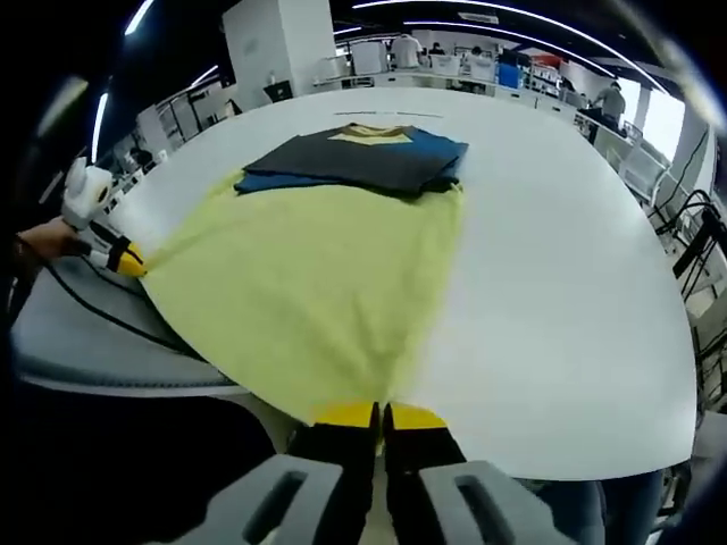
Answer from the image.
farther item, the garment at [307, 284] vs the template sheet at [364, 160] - the template sheet
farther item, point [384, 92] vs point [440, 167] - point [384, 92]
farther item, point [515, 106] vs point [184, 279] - point [515, 106]
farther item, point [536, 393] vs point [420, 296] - point [420, 296]
